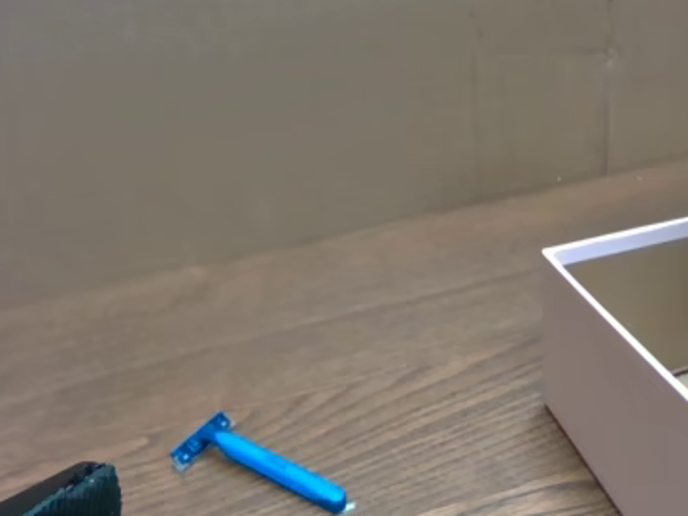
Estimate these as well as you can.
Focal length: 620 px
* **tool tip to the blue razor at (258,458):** 262 millimetres
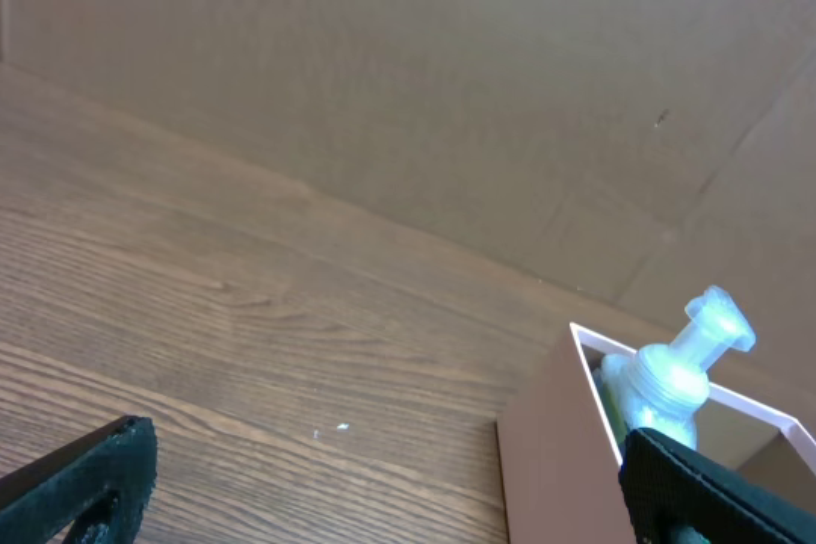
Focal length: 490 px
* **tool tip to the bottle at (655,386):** 236 millimetres
